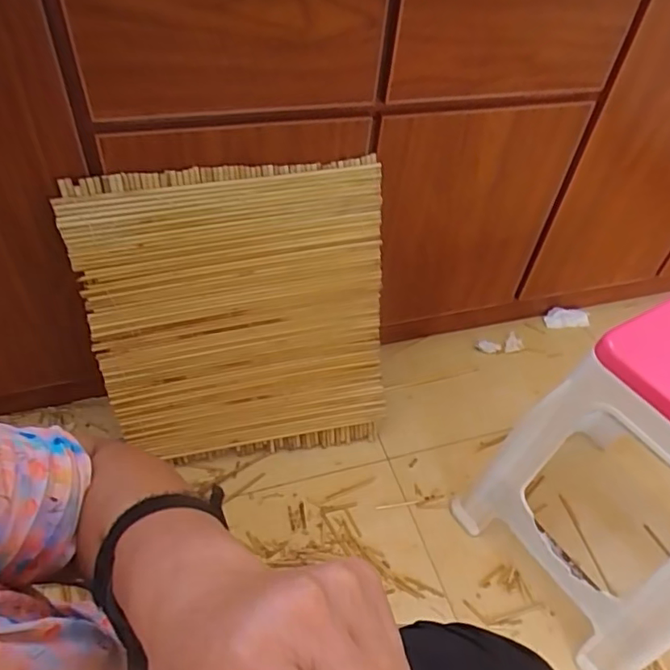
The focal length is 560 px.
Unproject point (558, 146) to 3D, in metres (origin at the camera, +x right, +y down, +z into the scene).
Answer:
(0.378, -0.319, 0.947)

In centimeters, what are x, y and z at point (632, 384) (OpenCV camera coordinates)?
(35.2, 5.9, 66.3)

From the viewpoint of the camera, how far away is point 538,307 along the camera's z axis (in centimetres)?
129.6

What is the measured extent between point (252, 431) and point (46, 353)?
1.185ft

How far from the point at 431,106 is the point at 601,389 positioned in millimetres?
479

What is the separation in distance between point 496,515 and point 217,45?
795 mm

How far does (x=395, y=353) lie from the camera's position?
1.20 metres

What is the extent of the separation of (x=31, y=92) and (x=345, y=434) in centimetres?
71.7

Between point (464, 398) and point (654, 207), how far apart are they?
54.0 cm

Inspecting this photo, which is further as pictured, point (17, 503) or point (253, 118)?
point (253, 118)

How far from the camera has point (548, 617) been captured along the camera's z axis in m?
0.88

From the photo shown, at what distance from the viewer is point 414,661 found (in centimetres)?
47.5

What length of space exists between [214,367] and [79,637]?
63.1 centimetres

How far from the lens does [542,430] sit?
30.62 inches

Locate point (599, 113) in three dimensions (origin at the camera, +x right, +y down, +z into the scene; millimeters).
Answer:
(440, -368, 931)

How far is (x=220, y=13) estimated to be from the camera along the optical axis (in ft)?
2.16

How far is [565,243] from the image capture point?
1138mm

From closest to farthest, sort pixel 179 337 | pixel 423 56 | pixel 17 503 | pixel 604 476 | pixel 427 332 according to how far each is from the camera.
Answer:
pixel 17 503 < pixel 423 56 < pixel 179 337 < pixel 604 476 < pixel 427 332

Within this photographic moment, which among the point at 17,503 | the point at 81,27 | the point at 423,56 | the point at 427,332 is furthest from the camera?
the point at 427,332

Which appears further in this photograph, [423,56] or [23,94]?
[423,56]

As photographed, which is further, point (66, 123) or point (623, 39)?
point (623, 39)

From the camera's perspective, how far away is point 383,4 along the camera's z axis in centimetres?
73.6

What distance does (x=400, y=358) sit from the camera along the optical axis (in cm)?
119.8
